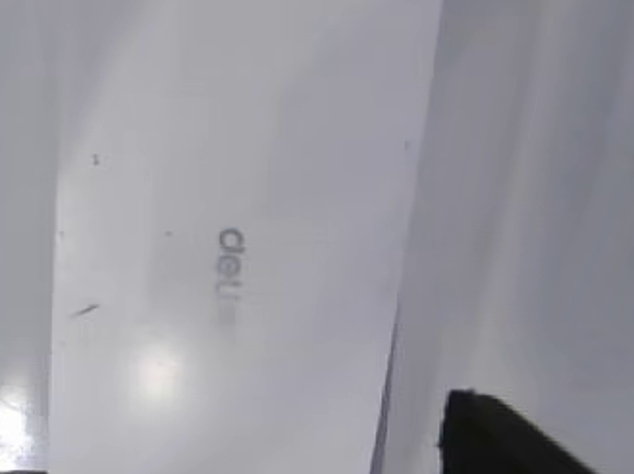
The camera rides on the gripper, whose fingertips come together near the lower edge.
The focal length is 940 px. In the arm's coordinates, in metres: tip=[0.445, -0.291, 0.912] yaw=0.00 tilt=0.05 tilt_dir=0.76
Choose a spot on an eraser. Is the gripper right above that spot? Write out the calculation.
Eraser: pixel (237, 216)
Where the gripper would land: (169, 292)
Offset right in the picture ≈ 0.012 m
Offset up in the picture ≈ 0.014 m
Picture right, in the arm's axes = (cos(yaw), sin(yaw)) = (cos(0.00), sin(0.00)) = (1.000, 0.000)
Picture up, in the arm's axes = (-sin(yaw), cos(yaw)) = (0.000, 1.000)
Move = offset right * picture right + offset up * picture up = 0.012 * (1.000, 0.000) + 0.014 * (0.000, 1.000) = (0.012, 0.014) m
Target = tip + move = (0.445, -0.291) + (0.012, 0.014) = (0.457, -0.277) m
Distance to move = sqrt(0.012^2 + 0.014^2) = 0.018 m
Lined up (within 0.02 m)? 0.018 < 0.02, so yes
